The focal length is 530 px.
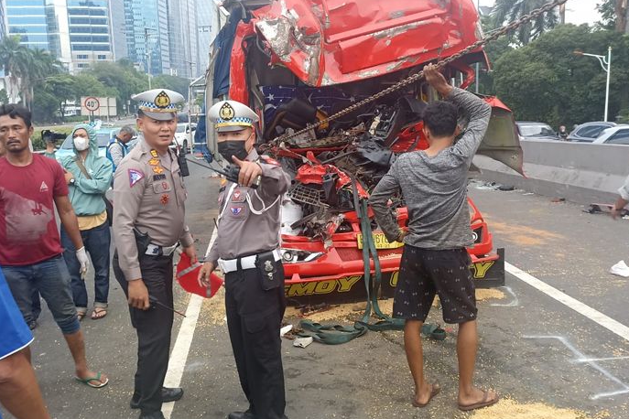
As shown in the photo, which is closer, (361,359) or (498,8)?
(361,359)

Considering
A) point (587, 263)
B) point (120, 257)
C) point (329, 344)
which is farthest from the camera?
point (587, 263)

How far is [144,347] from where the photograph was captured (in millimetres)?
3119

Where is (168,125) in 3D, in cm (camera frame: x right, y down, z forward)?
(-88, -51, 318)

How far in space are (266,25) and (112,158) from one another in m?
2.57

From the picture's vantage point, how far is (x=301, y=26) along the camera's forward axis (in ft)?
17.5

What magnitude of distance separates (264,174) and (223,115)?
440 millimetres

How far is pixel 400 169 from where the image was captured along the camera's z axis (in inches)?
130

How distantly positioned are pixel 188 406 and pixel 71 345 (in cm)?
97

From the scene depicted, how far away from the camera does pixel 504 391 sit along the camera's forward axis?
349 cm

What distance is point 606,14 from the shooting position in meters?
34.2

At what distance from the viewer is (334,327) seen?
4525 mm

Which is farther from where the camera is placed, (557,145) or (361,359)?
(557,145)

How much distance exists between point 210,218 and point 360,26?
5.69 meters

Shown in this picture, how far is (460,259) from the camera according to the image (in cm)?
323

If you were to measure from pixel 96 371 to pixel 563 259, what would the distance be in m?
5.38

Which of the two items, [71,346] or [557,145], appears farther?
[557,145]

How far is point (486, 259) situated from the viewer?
5056mm

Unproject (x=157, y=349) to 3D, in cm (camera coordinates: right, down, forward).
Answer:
(-92, 83, 312)

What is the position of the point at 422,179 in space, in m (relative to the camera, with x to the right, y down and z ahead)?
(0.65, -0.18, 3.21)

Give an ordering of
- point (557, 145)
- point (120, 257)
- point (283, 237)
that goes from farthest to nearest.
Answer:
point (557, 145) > point (283, 237) > point (120, 257)

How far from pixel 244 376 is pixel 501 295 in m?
3.07

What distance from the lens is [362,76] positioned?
554cm
